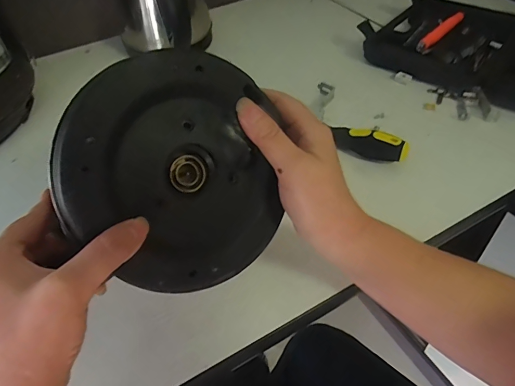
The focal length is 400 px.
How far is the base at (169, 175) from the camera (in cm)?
25.1
